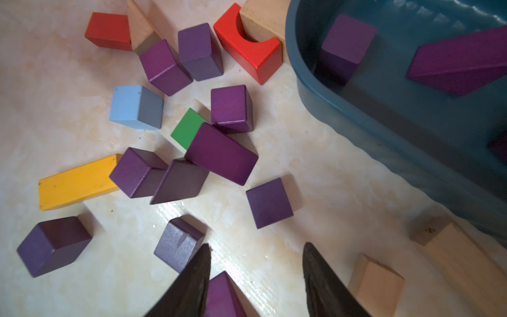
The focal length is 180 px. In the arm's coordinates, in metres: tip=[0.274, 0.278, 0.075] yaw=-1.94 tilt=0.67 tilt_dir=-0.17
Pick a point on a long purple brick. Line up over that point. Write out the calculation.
Long purple brick: pixel (214, 152)
Spot straight below the gripper: (265, 230)
Error right in the picture ≈ -0.036 m
Error up in the picture ≈ 0.057 m
Picture right, in the arm's axes = (cos(yaw), sin(yaw)) = (cos(-1.94), sin(-1.94)) = (-0.361, -0.933)
Picture up, in the arm's axes = (-sin(yaw), cos(yaw)) = (0.933, -0.361)
Move = error right × picture right + error up × picture up = -0.036 × (-0.361, -0.933) + 0.057 × (0.933, -0.361) = (0.066, 0.013) m
Goal = tip + move = (0.274, 0.278) + (0.066, 0.013) = (0.340, 0.291) m
Distance to move = √(0.066² + 0.013²) = 0.067 m
Lined up already (within 0.02 m)? 0.067 ≥ 0.02, so no
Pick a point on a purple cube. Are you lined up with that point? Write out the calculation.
Purple cube: pixel (57, 240)
Spot straight below the gripper: (265, 230)
Error right in the picture ≈ -0.178 m
Error up in the picture ≈ -0.012 m
Picture right, in the arm's axes = (cos(yaw), sin(yaw)) = (cos(-1.94), sin(-1.94)) = (-0.361, -0.933)
Picture up, in the arm's axes = (-sin(yaw), cos(yaw)) = (0.933, -0.361)
Move = error right × picture right + error up × picture up = -0.178 × (-0.361, -0.933) + (-0.012) × (0.933, -0.361) = (0.053, 0.170) m
Goal = tip + move = (0.274, 0.278) + (0.053, 0.170) = (0.327, 0.448) m
Distance to move = √(0.053² + 0.170²) = 0.178 m
Lined up (within 0.02 m)? 0.178 ≥ 0.02, so no
